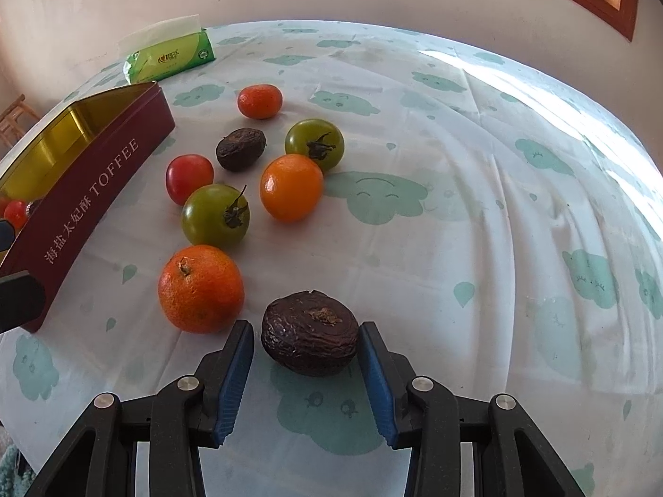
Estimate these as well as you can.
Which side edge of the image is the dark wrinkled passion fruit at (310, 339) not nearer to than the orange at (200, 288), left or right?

left

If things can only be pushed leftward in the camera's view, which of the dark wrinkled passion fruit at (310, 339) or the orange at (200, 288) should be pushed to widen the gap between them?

the orange

